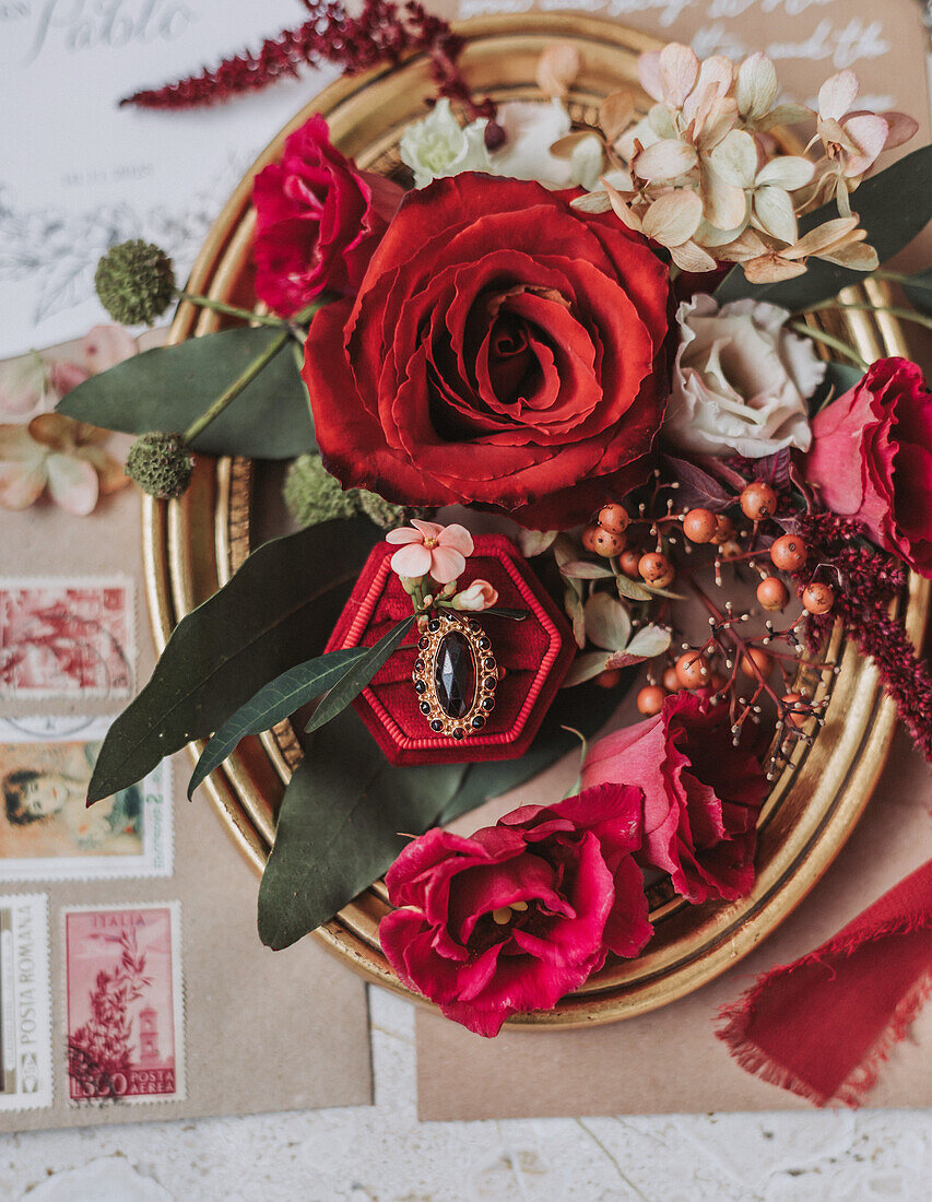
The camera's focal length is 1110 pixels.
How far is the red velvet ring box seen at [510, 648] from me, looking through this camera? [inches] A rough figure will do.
Around 9 inches.
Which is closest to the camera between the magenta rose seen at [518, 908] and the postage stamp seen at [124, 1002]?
The magenta rose.
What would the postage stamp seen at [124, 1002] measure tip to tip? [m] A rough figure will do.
Around 0.04 metres.
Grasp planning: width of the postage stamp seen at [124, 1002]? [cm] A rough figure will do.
Around 3 centimetres.
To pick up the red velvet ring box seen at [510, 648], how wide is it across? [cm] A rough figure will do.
Around 5 centimetres.
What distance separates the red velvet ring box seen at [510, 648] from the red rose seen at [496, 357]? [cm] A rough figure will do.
Around 6 centimetres.
